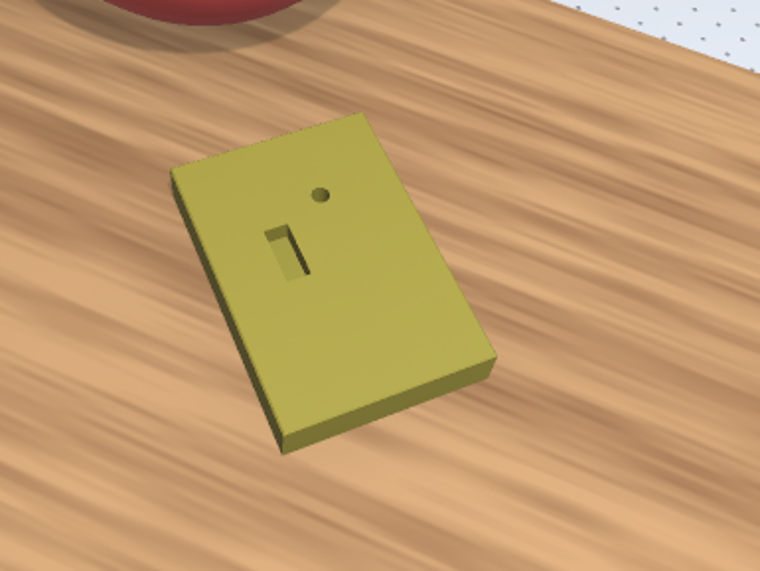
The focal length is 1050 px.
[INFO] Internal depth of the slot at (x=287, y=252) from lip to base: 0.2 inches
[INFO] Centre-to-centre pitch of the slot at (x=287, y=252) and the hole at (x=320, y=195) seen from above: 0.8 inches
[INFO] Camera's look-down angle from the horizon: 59°
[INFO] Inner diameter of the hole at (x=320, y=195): 0.2 inches
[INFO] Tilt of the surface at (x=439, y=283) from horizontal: 0°
